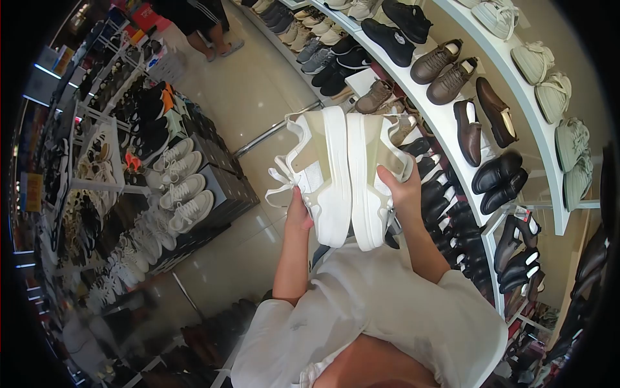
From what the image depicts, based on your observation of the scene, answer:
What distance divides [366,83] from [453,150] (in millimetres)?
652

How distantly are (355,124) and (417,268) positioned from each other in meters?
0.31

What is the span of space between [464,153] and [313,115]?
591 mm

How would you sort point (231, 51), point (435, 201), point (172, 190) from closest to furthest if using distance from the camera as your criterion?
1. point (172, 190)
2. point (435, 201)
3. point (231, 51)

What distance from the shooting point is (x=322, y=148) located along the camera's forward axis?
35.4 cm

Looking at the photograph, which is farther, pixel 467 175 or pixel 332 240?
pixel 467 175

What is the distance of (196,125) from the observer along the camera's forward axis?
3.541ft

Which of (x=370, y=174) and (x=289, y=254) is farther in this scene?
(x=289, y=254)

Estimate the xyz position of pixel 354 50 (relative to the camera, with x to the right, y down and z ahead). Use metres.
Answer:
(0.271, -0.904, 1.023)

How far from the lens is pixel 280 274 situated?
419 millimetres

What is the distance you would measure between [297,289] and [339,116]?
14.77 inches

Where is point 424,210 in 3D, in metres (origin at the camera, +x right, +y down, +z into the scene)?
(0.555, 0.094, 0.873)

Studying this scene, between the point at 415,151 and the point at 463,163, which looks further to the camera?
the point at 415,151

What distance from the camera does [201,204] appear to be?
808mm

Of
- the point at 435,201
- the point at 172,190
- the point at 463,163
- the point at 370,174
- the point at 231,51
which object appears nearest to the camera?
the point at 370,174

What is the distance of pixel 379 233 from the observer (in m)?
0.34

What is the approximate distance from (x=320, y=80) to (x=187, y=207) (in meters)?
1.03

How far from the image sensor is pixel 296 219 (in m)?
0.41

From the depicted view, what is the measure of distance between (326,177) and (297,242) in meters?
0.16

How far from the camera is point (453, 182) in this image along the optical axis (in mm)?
793

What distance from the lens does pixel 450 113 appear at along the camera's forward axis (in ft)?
1.92

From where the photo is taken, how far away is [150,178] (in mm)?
956

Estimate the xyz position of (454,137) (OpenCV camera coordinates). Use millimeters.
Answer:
(531, -202, 581)
